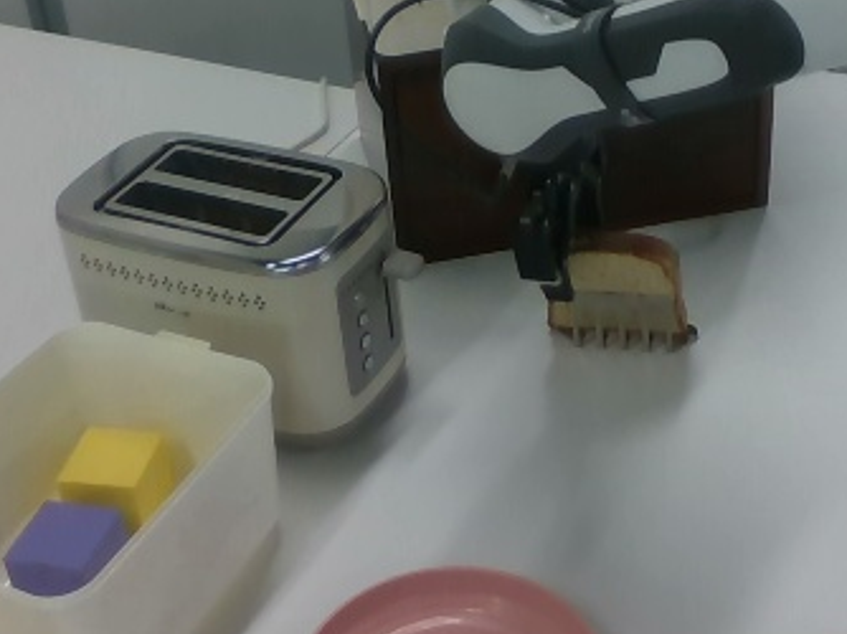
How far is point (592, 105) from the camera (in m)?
0.86
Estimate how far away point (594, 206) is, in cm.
121.5
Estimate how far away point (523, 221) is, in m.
1.10
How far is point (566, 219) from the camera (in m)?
1.13
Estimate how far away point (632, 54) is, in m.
0.82
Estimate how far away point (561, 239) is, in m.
1.13
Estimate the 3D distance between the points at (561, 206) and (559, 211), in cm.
0.4
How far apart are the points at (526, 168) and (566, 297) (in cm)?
11.9
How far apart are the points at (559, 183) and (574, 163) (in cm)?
2.8
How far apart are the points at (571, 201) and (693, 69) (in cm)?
33.3
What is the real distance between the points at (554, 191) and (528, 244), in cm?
4.2
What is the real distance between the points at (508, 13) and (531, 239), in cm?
24.0
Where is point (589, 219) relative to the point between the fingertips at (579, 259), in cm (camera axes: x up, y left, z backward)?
3.1, -1.1, -2.4
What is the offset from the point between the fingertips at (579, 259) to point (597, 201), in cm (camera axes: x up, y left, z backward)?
4.5, -1.5, -0.7
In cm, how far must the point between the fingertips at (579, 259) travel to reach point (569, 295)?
4.9
